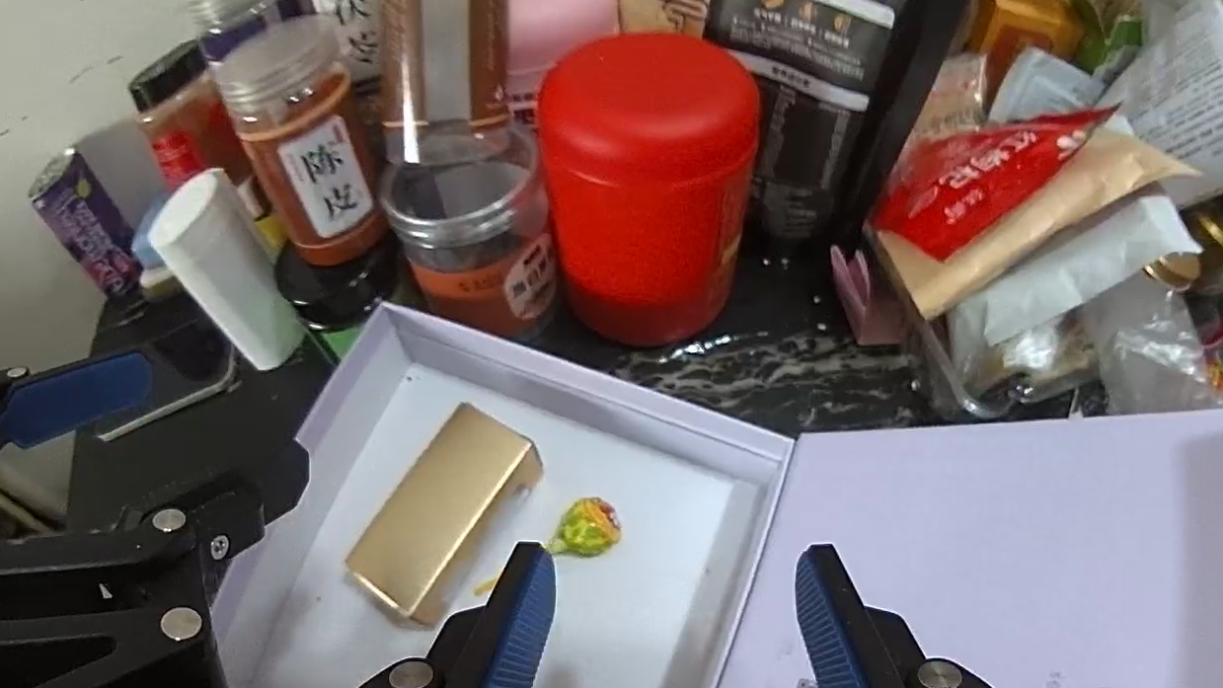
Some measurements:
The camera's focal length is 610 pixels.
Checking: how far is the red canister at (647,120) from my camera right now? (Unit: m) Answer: roughly 0.223 metres
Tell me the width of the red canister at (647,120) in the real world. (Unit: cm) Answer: roughly 9.0 centimetres
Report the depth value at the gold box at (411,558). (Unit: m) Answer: roughly 0.242 metres
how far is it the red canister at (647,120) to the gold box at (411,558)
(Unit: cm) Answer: roughly 20.9 centimetres
